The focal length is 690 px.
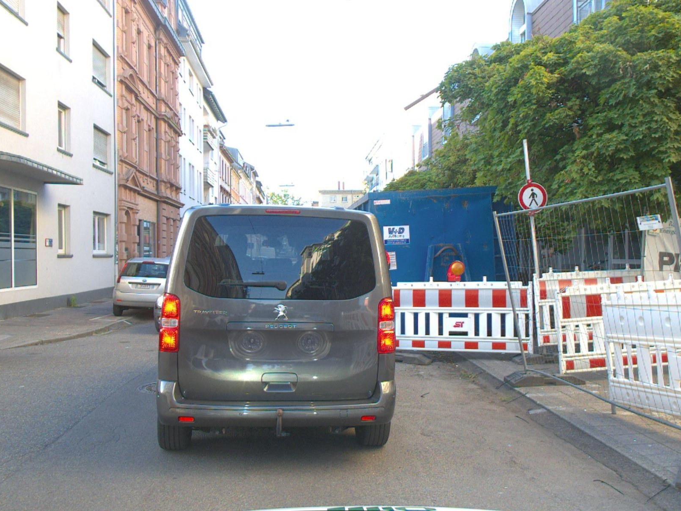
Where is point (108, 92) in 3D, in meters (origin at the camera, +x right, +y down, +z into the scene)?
(-8.48, -5.68, 25.18)

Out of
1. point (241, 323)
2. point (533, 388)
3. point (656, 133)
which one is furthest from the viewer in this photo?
point (656, 133)

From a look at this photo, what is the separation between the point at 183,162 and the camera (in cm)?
4069

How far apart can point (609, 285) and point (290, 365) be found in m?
6.46

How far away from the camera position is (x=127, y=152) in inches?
1088

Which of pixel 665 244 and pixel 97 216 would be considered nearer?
pixel 665 244

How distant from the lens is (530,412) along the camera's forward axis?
702cm

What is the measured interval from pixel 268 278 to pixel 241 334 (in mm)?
427

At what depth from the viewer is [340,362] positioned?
197 inches

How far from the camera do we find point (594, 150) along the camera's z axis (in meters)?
9.21

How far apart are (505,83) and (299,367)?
277 inches

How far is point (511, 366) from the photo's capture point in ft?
31.1

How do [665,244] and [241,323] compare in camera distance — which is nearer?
[241,323]

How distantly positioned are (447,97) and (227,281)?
8.08 metres

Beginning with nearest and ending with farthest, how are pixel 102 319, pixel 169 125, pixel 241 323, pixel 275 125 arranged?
pixel 241 323 → pixel 102 319 → pixel 275 125 → pixel 169 125

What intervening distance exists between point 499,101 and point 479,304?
3.16 metres

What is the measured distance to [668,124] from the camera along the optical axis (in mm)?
8671

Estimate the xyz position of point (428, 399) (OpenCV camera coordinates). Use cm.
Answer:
(98, 152, 760)

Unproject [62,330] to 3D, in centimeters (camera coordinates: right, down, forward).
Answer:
(-578, 149, 1431)

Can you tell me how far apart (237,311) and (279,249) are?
527 millimetres

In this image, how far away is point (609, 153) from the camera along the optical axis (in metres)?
8.90

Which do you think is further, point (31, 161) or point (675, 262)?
point (31, 161)

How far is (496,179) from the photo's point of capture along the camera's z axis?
43.2 ft
